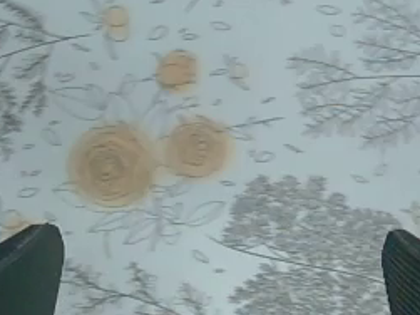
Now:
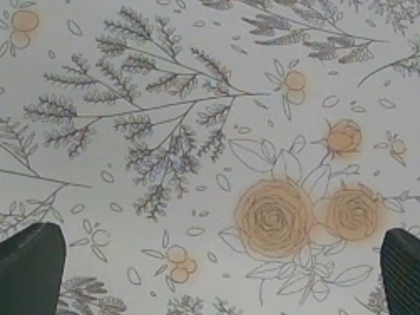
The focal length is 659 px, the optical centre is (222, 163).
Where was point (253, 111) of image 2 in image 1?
[74, 56]
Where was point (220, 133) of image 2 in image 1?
[40, 85]
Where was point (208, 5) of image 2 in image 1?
out of view
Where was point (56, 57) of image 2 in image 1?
out of view
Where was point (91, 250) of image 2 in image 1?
out of view
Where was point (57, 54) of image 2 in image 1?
out of view
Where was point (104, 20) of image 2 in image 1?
out of view
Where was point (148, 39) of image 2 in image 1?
out of view
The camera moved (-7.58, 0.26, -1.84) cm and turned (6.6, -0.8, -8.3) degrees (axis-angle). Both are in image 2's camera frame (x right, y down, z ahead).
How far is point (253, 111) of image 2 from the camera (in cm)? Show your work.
In image 1: (74, 56)
Lens distortion: small
Without the rotation = (74, 56) rotated by (-6.6, 0.8, 8.3) degrees = (97, 114)
Shift in x = 97 - 253 = -156 px
Pixels from centre = 97 - 222 = -125 px
Depth = (focal length * move right - pixels from centre * move ahead) / shift = (659 * (-7.58) - (-125) * (-1.84)) / (-156) = (-4995.22 - 230) / (-156) = -5225.22 / (-156) = 33.5 cm
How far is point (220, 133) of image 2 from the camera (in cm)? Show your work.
In image 1: (40, 85)
Lens distortion: small
Without the rotation = (40, 85) rotated by (-6.6, 0.8, 8.3) degrees = (59, 137)
Shift in x = 59 - 220 = -161 px
Pixels from centre = 59 - 222 = -163 px
Depth = (focal length * move right - pixels from centre * move ahead) / shift = (659 * (-7.58) - (-163) * (-1.84)) / (-161) = (-4995.22 - 299.92) / (-161) = -5295.14 / (-161) = 32.9 cm
